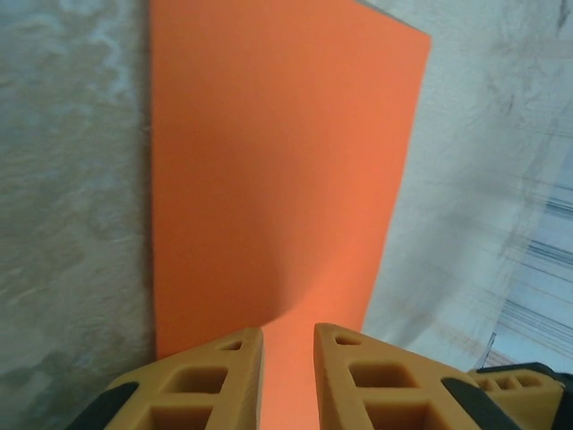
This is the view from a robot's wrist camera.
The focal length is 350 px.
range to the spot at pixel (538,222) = 50.0 cm.
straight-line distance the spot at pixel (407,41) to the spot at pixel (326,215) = 5.8 cm.
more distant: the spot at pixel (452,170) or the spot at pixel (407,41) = The spot at pixel (452,170).
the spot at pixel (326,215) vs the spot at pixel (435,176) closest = The spot at pixel (326,215).
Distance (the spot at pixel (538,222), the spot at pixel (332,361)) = 56.1 cm.
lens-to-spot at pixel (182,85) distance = 6.1 cm.
